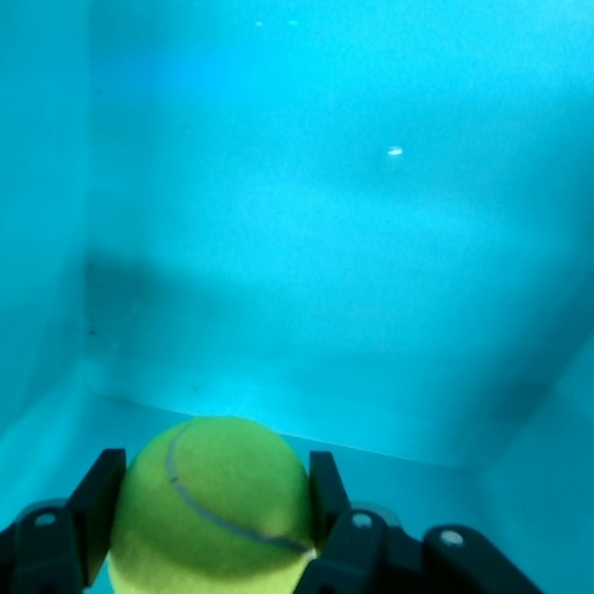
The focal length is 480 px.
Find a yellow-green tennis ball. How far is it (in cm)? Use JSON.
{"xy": [214, 516], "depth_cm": 12.1}
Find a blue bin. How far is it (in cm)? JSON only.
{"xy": [345, 225], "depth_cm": 19.0}
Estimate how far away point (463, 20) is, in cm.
14.9
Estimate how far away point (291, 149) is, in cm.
17.5
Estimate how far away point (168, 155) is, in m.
0.180
